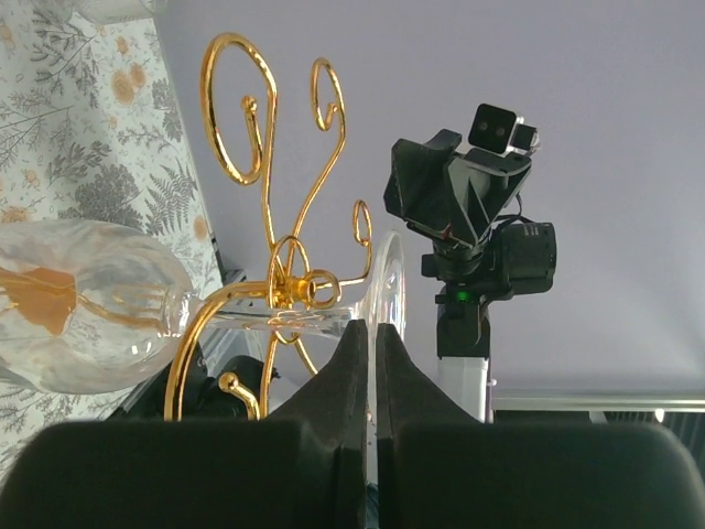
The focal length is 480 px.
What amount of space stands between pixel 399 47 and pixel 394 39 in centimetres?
1.4

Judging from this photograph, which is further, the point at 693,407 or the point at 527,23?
the point at 693,407

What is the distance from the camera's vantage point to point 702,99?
66.1 cm

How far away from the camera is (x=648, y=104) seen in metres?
0.68

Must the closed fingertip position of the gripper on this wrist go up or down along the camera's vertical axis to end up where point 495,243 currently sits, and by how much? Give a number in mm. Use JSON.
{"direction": "up", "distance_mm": 42}

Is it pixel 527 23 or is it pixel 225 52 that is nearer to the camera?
pixel 527 23

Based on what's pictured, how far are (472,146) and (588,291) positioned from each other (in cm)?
51.5

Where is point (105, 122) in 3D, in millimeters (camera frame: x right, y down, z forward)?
(-296, -170, 585)

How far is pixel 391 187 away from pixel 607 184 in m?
0.51

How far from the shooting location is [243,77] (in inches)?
30.16

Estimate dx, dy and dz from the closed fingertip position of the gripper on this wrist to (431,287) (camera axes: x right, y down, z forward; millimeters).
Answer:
(140, 22, 723)

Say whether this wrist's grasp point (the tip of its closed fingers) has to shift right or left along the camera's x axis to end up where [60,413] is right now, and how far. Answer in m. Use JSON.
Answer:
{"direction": "left", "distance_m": 0.308}

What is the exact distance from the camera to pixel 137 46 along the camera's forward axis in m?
0.65

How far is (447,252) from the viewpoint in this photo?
46.3 cm

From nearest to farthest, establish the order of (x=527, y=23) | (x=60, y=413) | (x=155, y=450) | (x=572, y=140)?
(x=155, y=450), (x=60, y=413), (x=527, y=23), (x=572, y=140)

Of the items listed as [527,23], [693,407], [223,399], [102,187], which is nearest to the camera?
[102,187]

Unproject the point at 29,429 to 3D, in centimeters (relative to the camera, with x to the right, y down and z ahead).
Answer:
(-30.9, 15.8, 46.7)

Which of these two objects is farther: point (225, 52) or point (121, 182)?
point (225, 52)

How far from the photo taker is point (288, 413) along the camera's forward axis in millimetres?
80

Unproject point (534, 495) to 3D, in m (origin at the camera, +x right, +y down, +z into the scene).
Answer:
(0.012, 0.015, 0.029)

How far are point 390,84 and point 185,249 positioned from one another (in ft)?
1.34

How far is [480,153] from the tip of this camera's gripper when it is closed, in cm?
28.0

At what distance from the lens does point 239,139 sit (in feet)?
2.66

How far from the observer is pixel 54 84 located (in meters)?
0.51

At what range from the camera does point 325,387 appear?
0.09 metres

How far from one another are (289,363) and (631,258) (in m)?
0.69

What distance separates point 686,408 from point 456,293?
27.61 inches
